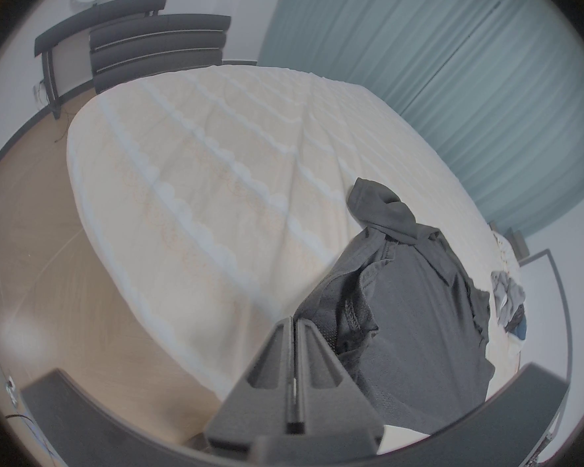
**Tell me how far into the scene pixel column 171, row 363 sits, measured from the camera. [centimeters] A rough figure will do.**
9

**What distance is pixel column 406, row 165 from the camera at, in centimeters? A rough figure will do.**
40

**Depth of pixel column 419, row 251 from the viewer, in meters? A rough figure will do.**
0.22

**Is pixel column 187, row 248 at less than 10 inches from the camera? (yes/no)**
yes

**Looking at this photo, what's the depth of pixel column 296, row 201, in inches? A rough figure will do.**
7

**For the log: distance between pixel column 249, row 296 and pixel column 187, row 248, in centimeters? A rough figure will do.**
6

